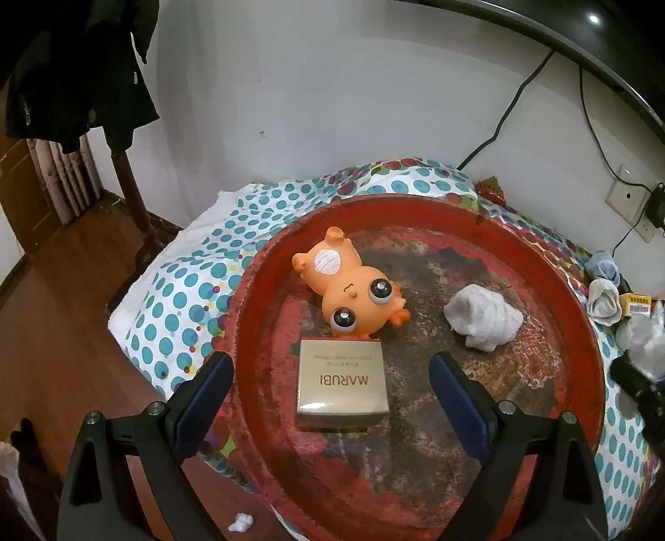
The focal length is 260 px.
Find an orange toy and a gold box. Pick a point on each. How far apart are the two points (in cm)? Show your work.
Orange toy: pixel (361, 299), depth ≈ 15.6 cm
Gold box: pixel (340, 374), depth ≈ 11.9 cm
Offset across the image ≈ 3.7 cm
Depth offset = 15.6 - 11.9 = 3.7 cm
Straight-line distance = √(offset across the image² + depth offset²) = √(3.7² + 3.7²) = 5.2 cm
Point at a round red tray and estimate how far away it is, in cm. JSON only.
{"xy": [398, 477], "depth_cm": 11.7}
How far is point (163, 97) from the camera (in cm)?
54.4
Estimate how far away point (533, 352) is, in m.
0.175
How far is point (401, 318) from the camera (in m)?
0.166
